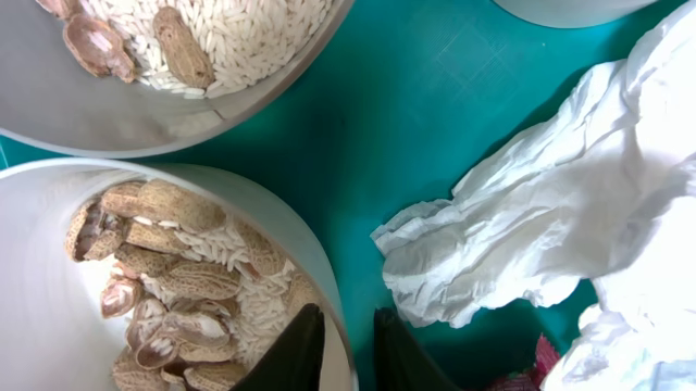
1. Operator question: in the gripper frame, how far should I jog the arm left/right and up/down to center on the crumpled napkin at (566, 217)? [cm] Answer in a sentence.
The alignment correction needed for the crumpled napkin at (566, 217) in the tool frame is 6.5 centimeters right and 2.1 centimeters up.
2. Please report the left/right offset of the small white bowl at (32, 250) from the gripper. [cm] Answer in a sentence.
Compared with the fingertips, the small white bowl at (32, 250) sits off to the side by 9.7 centimeters left.
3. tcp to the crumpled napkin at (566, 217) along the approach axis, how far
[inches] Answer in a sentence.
Counting only the direction the gripper points, the crumpled napkin at (566, 217) is ahead of the jaw tips by 0.8 inches.
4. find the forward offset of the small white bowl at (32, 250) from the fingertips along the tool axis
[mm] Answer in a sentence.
The gripper's remaining advance to be level with the small white bowl at (32, 250) is 18 millimeters.
